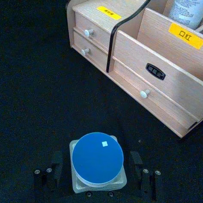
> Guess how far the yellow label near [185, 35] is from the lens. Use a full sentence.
In this image, the depth of the yellow label near [185, 35] is roughly 22.4 centimetres.
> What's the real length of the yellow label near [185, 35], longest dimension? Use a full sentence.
The longest side of the yellow label near [185, 35] is approximately 5.1 centimetres.
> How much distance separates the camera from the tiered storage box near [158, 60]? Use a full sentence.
From where the picture was taken, the tiered storage box near [158, 60] is about 21.2 centimetres away.
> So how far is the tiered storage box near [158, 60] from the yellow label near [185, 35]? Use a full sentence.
The distance of the tiered storage box near [158, 60] from the yellow label near [185, 35] is about 5.8 centimetres.
